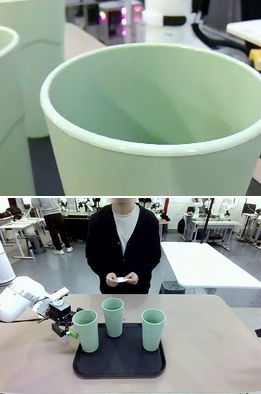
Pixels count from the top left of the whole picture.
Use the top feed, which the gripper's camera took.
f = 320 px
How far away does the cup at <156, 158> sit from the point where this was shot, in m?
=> 0.083 m
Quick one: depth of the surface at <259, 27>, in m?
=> 1.047 m
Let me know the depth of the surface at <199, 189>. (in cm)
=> 9.1 cm
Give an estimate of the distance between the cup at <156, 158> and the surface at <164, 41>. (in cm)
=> 67.2 cm
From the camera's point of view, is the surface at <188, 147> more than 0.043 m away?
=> yes
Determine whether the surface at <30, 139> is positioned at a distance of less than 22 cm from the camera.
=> no
